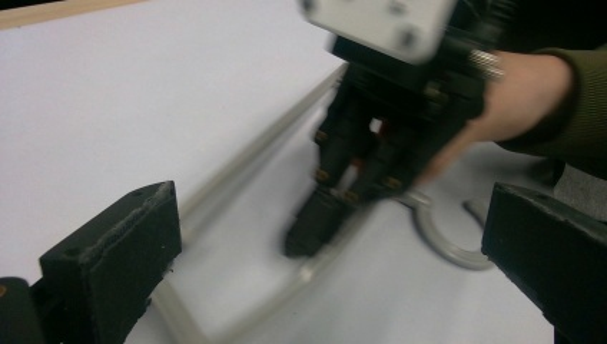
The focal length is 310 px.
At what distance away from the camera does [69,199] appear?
0.190 metres

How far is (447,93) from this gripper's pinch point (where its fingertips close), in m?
0.071

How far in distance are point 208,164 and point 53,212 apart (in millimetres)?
96

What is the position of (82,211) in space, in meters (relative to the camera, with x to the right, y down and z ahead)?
(-0.133, 0.024, 0.186)

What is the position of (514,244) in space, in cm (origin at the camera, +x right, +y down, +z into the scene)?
(5.5, 1.9, 8.0)

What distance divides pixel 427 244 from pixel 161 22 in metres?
0.376

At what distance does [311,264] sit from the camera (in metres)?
0.189

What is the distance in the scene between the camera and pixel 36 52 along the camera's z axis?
285 mm

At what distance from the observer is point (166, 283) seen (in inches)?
6.53

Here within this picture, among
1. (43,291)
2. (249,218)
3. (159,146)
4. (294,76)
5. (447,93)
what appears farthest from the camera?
(294,76)

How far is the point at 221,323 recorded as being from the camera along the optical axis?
0.157 meters

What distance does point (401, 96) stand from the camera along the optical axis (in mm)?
146

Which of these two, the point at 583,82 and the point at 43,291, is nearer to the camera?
the point at 43,291

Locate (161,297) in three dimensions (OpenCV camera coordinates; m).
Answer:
(-0.074, 0.065, 0.160)

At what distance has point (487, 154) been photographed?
29.6cm

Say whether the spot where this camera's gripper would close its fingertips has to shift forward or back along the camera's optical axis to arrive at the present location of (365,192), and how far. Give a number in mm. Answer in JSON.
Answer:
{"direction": "forward", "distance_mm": 40}

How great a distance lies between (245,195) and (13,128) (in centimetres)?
17.3

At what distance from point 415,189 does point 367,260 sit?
0.080m

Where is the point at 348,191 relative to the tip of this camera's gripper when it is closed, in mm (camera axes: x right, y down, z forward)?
(13, 2, 44)

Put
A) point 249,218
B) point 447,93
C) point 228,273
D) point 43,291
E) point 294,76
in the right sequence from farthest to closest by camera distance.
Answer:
point 294,76 → point 249,218 → point 228,273 → point 447,93 → point 43,291

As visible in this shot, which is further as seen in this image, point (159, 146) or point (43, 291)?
point (159, 146)

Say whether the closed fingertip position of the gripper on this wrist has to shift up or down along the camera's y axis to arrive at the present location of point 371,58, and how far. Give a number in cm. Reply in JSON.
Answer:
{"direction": "up", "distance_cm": 5.2}

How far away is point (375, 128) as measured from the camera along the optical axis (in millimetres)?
174

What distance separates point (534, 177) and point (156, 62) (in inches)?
14.91

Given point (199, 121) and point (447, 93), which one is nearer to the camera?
point (447, 93)

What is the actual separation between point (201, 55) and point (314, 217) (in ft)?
0.830

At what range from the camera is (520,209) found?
7.8 centimetres
